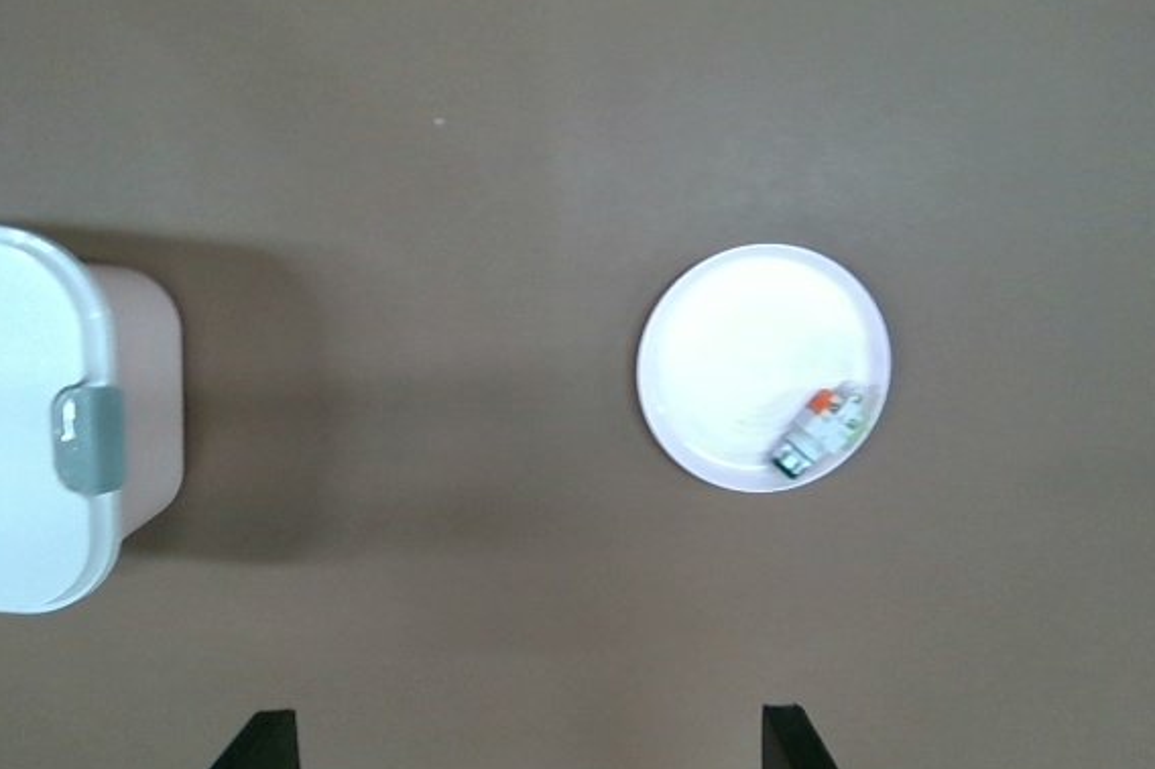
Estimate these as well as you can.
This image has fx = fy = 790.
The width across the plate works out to 0.187 m.
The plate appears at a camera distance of 0.589 m.
